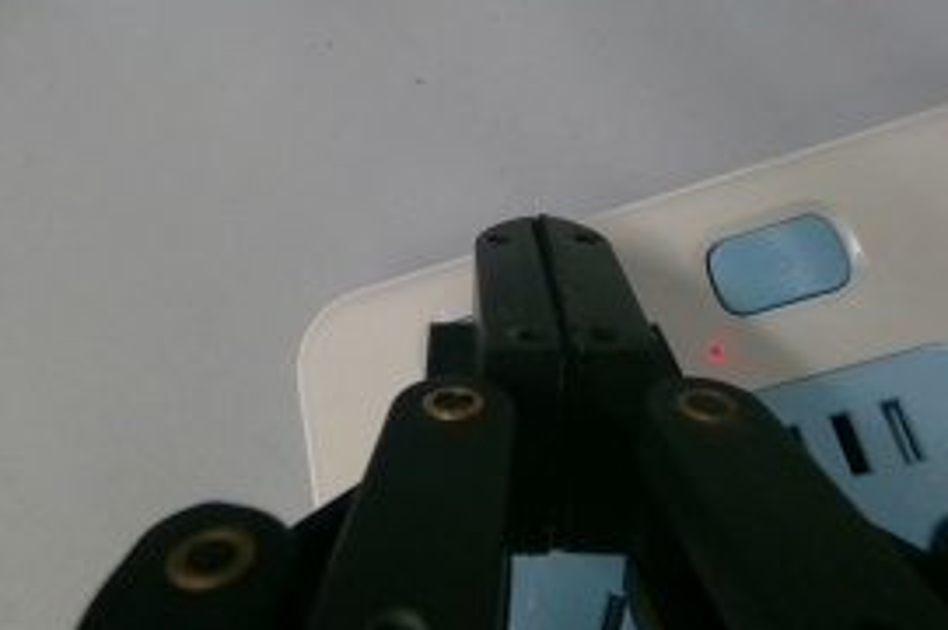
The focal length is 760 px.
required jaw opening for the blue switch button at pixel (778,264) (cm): 1.1
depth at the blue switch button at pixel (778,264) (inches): 4.2
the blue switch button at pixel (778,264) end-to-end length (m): 0.019
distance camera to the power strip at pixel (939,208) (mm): 102
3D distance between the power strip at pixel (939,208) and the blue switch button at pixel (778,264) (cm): 2.2
